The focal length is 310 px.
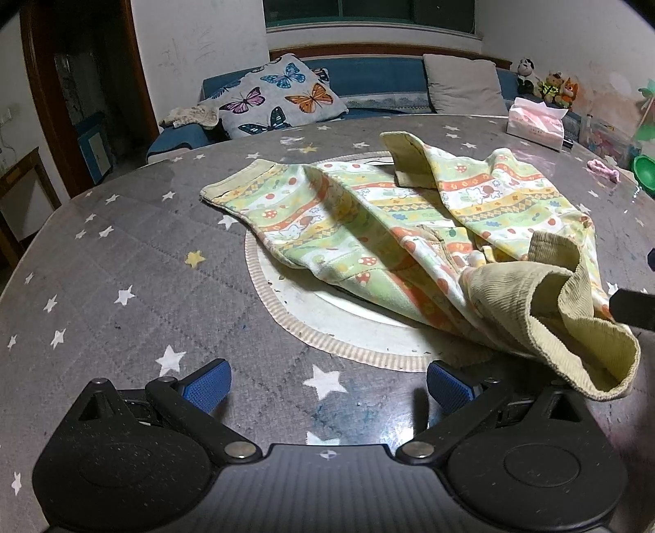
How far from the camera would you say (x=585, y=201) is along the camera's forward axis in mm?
303

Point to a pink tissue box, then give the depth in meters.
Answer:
(535,123), 0.427 meters

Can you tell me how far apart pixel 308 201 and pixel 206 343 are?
17.7 centimetres

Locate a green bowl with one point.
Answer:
[645,167]

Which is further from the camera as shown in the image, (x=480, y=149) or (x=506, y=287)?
(x=480, y=149)

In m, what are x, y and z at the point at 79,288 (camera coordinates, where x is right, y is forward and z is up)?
(-0.272, 0.248, 0.000)

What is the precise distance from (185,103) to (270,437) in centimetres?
199.6

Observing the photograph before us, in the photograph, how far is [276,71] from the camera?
4.193 feet

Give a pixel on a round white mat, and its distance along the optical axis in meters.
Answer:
[328,324], 0.203 meters

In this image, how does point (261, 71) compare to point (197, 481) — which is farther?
point (261, 71)

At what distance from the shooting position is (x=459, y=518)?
3.8 cm

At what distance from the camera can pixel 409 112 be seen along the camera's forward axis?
165.9 centimetres

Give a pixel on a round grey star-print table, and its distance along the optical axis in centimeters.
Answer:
(123,253), 27.9 centimeters

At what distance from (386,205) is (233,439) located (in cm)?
27.3

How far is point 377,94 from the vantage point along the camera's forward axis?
161.0cm

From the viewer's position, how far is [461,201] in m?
0.278

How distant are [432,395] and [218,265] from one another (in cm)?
19.9

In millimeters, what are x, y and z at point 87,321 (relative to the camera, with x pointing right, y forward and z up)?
(-223, 215, -30)

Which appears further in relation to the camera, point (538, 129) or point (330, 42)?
point (330, 42)

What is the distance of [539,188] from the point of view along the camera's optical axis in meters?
0.306

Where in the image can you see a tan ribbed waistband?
[573, 320]

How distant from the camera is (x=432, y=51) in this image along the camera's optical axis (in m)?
1.789
